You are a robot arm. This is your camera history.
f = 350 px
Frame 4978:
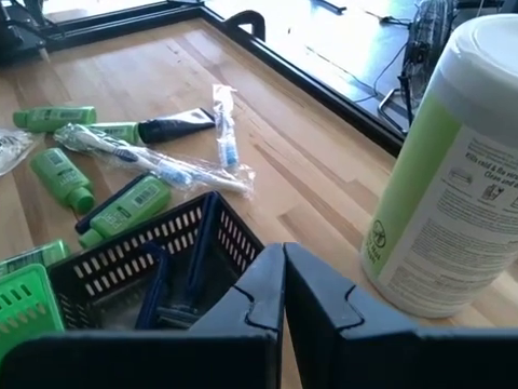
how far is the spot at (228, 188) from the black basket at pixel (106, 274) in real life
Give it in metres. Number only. 0.152
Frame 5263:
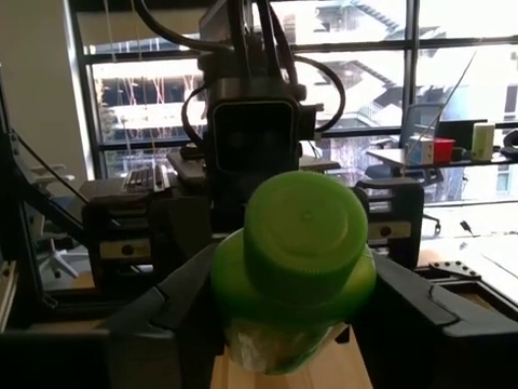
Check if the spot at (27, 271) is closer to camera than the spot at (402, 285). No.
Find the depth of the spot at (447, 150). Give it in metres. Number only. 2.110
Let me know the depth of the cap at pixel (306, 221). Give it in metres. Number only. 0.062
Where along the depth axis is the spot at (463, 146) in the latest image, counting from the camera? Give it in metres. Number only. 2.207
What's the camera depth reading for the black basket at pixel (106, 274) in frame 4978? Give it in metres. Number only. 0.291
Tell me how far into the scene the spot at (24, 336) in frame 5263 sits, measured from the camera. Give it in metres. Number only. 0.035
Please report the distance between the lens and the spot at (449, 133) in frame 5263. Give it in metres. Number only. 2.276
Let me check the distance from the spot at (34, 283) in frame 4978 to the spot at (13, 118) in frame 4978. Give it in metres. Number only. 0.275
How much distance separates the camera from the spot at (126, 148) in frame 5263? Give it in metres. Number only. 3.335
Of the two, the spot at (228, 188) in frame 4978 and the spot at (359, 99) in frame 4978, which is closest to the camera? spot at (228, 188) in frame 4978
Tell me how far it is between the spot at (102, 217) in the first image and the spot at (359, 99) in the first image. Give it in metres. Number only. 1.962
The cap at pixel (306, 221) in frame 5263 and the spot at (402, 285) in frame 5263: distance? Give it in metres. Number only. 0.029
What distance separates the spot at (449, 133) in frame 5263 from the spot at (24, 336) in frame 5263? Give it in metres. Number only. 2.606
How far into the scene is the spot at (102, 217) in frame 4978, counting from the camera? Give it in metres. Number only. 0.328
